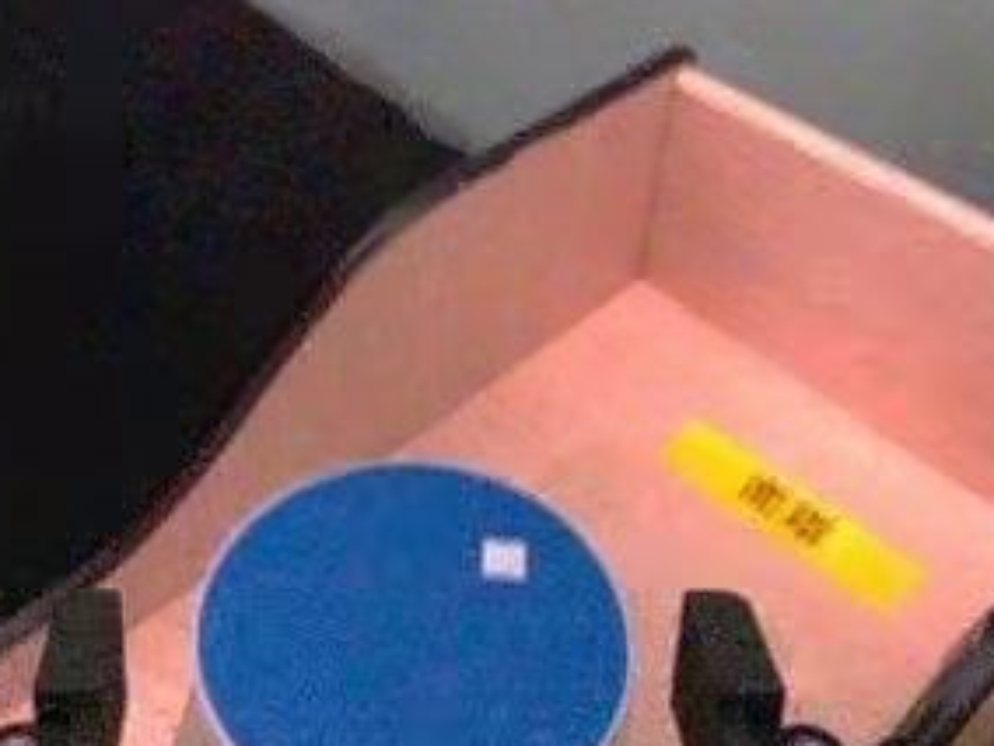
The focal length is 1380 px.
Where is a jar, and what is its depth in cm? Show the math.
Position in the image: (411, 642)
Opposite edges: (187, 707), (624, 707)
Span in pixels = 624 - 187 = 437 px
Physical span ≈ 4.4 cm
Depth = focal length × physical span / span in pixels = 1380 × 4.4 / 437 = 13.9 cm
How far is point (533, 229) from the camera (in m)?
0.263
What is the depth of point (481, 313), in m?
0.264
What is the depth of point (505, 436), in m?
0.267
